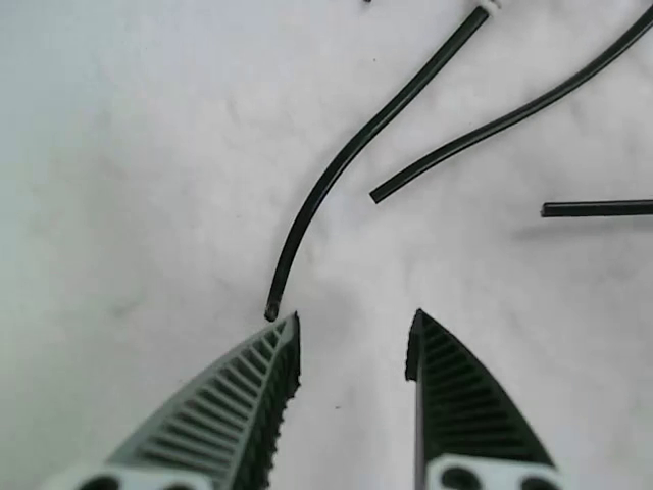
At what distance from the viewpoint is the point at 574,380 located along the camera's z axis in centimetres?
13.2

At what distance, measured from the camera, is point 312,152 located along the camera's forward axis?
0.145 metres

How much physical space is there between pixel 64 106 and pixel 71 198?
32mm

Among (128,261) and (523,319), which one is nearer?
(523,319)

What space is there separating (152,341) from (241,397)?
6.9cm

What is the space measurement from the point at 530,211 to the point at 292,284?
0.073 metres

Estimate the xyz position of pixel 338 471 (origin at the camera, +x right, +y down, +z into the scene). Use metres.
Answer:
(0.007, 0.071, 0.143)

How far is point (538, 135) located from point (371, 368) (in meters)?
0.083

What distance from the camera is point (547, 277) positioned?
0.133 meters

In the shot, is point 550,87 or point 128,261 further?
point 128,261

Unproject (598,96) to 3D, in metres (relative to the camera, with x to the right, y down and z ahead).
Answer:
(0.079, -0.040, 0.130)

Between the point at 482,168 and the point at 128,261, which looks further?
the point at 128,261

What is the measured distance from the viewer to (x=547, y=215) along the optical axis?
0.434 ft

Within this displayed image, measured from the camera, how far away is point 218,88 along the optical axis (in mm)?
151

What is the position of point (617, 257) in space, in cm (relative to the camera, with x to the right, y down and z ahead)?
(8.4, 0.5, 13.0)

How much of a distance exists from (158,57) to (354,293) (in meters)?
0.101

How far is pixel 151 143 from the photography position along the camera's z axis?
6.11 inches

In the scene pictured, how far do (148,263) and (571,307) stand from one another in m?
0.131

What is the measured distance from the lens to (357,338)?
0.467 feet

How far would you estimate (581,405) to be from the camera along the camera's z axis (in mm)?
132

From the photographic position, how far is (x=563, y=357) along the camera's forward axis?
0.132m
